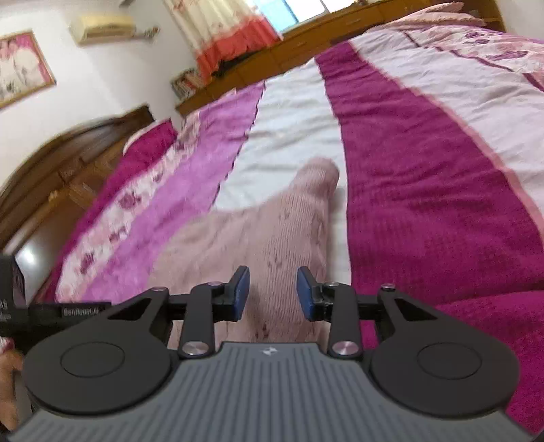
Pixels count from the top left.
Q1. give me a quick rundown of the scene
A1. A black two-finger gripper is at a bunched dusty-pink fabric item on a bed. The bedding has broad bands of purple, white and maroon, with patterned areas. Behind it are dark wood bed parts, a bright window with a reddish curtain and a white wall with a framed picture.

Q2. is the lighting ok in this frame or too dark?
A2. Lighting is fine, the room is bright enough to see things clearly.

Q3. If I'm looking through this camera, how far away is the surface at (339, 345), in meters? A rough figure will do.
A3. about 0.06 m

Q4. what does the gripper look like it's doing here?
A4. handling soft fabric on a bed

Q5. If I'm looking through this camera, how far away is the spot located at (272, 237), in meters? A rough figure will do.
A5. about 0.21 m

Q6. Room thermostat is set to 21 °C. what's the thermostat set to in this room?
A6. It's set to 21 °C.

